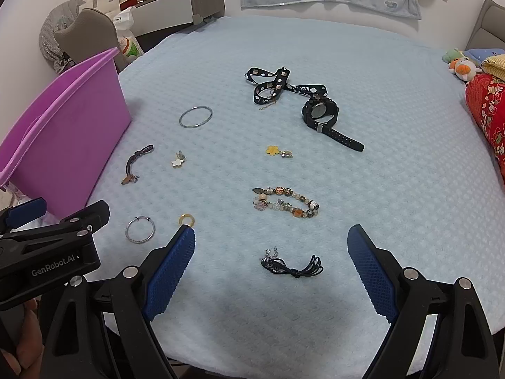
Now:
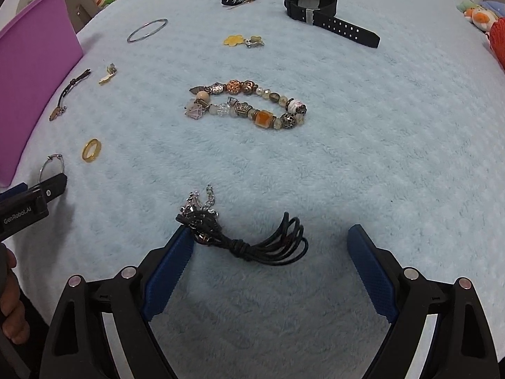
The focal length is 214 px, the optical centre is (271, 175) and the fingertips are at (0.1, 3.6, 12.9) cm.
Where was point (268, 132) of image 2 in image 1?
[300, 219]
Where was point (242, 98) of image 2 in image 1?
[284, 198]
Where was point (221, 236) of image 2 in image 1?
[286, 268]
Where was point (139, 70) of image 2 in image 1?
[205, 162]
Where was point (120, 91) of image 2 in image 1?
[197, 179]
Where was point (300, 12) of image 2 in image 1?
[313, 124]
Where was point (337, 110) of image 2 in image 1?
[334, 206]
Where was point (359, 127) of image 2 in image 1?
[345, 214]
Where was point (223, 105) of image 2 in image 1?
[276, 203]
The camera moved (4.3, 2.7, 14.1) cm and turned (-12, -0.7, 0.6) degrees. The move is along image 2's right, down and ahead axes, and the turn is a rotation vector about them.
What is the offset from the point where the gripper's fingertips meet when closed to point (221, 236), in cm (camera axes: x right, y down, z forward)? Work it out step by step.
Match in image 1: (286, 268)
Lens distortion: too large to triangulate
Depth by eye: about 10.3 cm
Right of the camera: about -2.5 cm
Down from the camera: about 3.1 cm
Offset = (right, down, depth) - fingertips = (-2.5, 3.1, 10.3) - (0.1, 3.6, 12.9) = (-2.6, -0.5, -2.6) cm
Between the fingers? maybe
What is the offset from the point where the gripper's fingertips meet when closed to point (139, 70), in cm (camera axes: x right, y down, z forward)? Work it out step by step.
Match in image 1: (205, 162)
Lens distortion: too large to triangulate
Depth by eye: about 17.9 cm
Right of the camera: about -14.5 cm
Down from the camera: about -11.5 cm
Offset = (right, down, depth) - fingertips = (-14.5, -11.5, 17.9) - (0.1, 3.6, 12.9) = (-14.6, -15.1, 5.0) cm
Between the fingers? no
